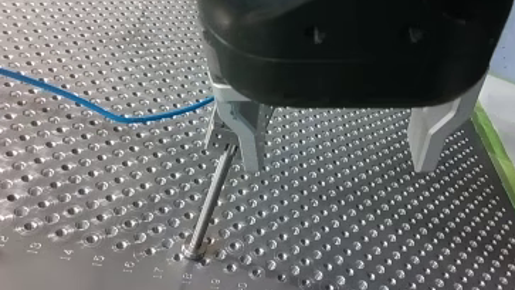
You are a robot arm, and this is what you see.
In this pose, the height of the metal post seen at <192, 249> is eleven centimetres.
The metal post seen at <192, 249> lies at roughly thirty-two centimetres from the camera.
